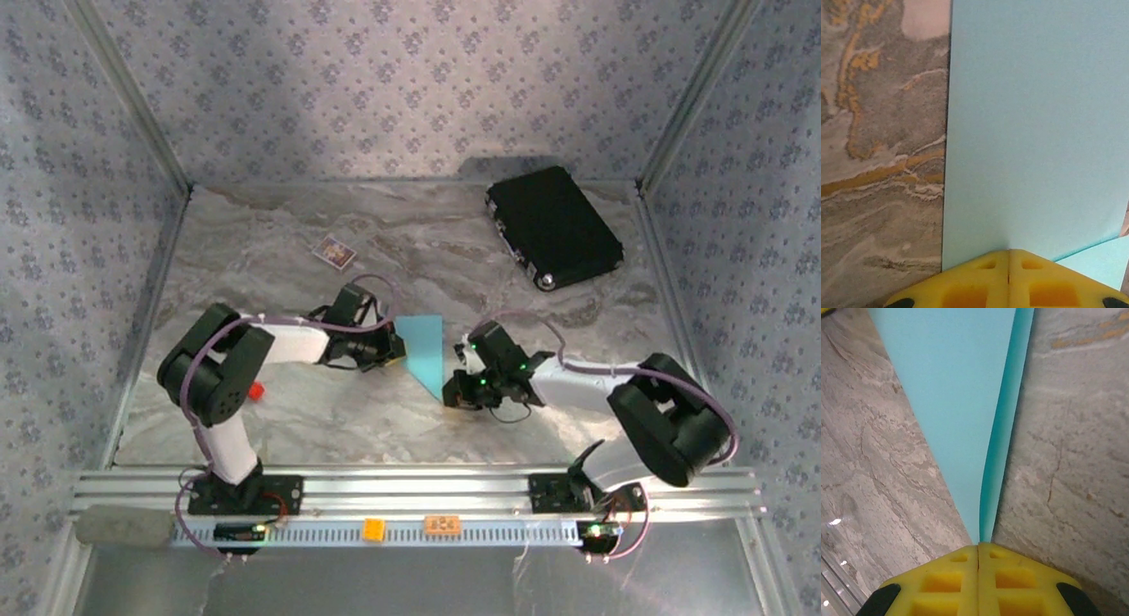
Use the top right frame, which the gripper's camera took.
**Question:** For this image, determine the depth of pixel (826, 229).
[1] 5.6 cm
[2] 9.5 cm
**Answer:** 1

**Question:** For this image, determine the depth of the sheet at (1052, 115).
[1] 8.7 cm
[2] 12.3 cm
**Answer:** 1

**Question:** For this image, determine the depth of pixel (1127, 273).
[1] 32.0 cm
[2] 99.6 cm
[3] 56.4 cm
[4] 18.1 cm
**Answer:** 4

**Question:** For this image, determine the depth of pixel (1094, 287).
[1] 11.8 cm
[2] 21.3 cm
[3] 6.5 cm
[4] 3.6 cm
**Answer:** 3

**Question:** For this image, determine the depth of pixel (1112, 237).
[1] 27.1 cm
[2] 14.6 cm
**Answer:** 2

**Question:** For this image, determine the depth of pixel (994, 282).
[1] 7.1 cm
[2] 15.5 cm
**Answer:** 1

